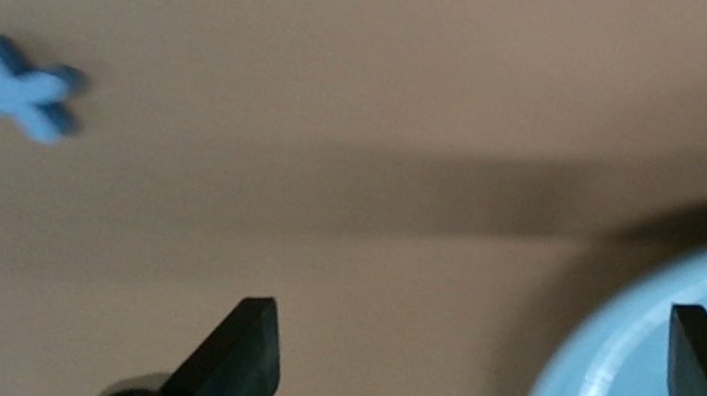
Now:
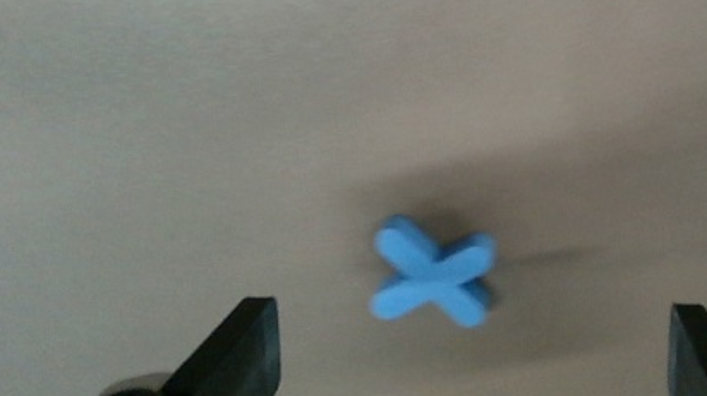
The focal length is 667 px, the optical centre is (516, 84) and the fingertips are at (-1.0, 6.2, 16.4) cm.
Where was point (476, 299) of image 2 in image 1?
[52, 121]
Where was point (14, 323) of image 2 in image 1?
out of view
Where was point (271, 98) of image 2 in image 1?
out of view
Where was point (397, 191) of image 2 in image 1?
out of view
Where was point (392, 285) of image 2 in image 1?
out of view
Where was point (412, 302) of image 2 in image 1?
out of view
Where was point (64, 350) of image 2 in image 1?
out of view
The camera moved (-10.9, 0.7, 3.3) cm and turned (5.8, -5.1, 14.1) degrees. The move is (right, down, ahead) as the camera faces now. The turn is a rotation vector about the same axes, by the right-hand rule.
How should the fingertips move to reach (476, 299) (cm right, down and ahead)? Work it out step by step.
Same point in image 1: (52, 121)
Lens distortion: small
Corrected for the turn = (52, 121) rotated by (-5.8, 5.1, -14.1) degrees = (157, 286)
Disparity in x = 157 - 476 = -319 px
Pixels from centre = 157 - 516 = -359 px
Depth = (focal length * move right - pixels from centre * move ahead) / disparity = (667 * (-10.9) - (-359) * 3.3) / (-319) = (-7270.3 - (-1184.7)) / (-319) = -6085.6 / (-319) = 19.1 cm
Right of the camera = (x - centre x) * depth / focal length = (476 - 516) * 19.1 / 667 = -1.1 cm
Down from the camera = (y - centre y) * depth / focal length = (299 - 84) * 19.1 / 667 = 6.2 cm
Offset = (right, down, depth) - fingertips = (-1.1, 6.2, 19.1) - (-1.0, 6.2, 16.4) = (-0.1, 0.0, 2.7) cm
If I closed now, would that point be between the fingertips? no
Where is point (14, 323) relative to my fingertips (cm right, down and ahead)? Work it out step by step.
Same point in image 1: out of view, so can't triangulate
Depth by eye ~ 20.9 cm
Right of the camera ~ -15.9 cm
Down from the camera ~ 7.6 cm
Offset = (right, down, depth) - fingertips = (-15.9, 7.6, 20.9) - (-1.0, 6.2, 16.4) = (-14.9, 1.4, 4.5) cm
If I closed now, would that point be between the fingertips? no
